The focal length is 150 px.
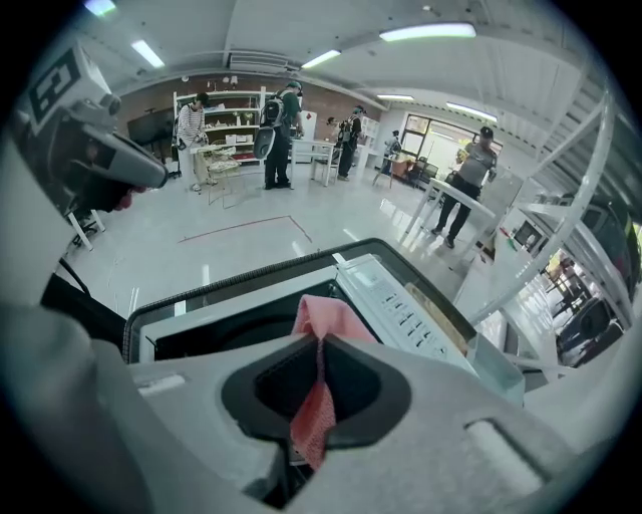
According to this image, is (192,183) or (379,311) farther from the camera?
(192,183)

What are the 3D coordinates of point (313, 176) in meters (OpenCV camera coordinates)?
(-0.187, -1.690, 2.891)

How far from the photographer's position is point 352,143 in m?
2.78

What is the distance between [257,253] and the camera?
1228 mm

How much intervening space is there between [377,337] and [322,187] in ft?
9.34

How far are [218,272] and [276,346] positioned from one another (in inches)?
47.81

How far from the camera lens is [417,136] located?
12.738 feet

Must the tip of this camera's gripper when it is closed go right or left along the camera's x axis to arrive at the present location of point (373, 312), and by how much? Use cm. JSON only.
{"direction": "right", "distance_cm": 6.5}

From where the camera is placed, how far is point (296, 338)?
96mm

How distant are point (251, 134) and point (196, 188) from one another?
7.008 feet

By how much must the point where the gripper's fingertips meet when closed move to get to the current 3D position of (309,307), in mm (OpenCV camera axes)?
(-3, -14, 8)

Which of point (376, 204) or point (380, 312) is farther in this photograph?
point (376, 204)

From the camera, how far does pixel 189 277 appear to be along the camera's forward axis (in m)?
0.93

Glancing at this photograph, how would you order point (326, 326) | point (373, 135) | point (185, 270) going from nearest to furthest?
point (326, 326) < point (185, 270) < point (373, 135)

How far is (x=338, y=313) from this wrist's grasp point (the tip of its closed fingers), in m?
0.03

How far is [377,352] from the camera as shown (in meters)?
0.07

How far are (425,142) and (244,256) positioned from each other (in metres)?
6.28

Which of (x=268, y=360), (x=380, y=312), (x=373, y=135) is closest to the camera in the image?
(x=268, y=360)

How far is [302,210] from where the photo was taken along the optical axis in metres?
1.88

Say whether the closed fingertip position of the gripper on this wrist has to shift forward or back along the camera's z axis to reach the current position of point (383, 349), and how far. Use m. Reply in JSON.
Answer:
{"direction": "back", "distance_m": 0.032}

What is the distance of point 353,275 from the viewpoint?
0.647 ft

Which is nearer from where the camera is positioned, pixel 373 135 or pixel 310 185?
pixel 310 185

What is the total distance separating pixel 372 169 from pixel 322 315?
6.15 metres

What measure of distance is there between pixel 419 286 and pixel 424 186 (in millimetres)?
5366

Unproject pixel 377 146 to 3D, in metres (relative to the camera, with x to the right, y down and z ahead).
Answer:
(2.153, -4.368, 4.907)

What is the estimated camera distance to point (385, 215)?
2.19 metres

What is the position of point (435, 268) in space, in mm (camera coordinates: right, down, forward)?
(1266, 120, 1453)
